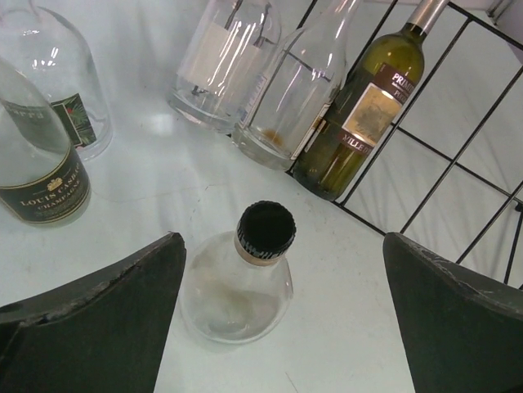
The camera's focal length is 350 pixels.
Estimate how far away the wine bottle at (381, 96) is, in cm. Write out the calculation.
Physical size ~ 7.1 cm
Opposite edges: (349, 76), (400, 109)
Apparent size = sqrt((400 - 349)**2 + (109 - 76)**2) = 61 px
Depth = focal length * physical size / apparent size = 350 * 7.1 / 61 = 40.7 cm
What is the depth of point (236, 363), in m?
0.370
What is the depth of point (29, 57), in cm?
30.5
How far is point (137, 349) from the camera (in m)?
0.104
